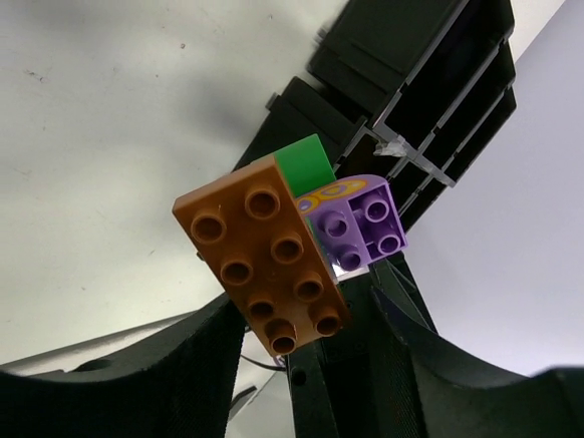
Q1. If the orange brick located at [244, 223] were packed so it is in the same image column as the small purple lego located at [351, 212], would that mean pushing it right?
A1. Yes.

Q2. When the wrist drifts right in the image from above the orange brick located at [244, 223], is it going toward or away from the small purple lego located at [351, 212]?
A2. Toward.

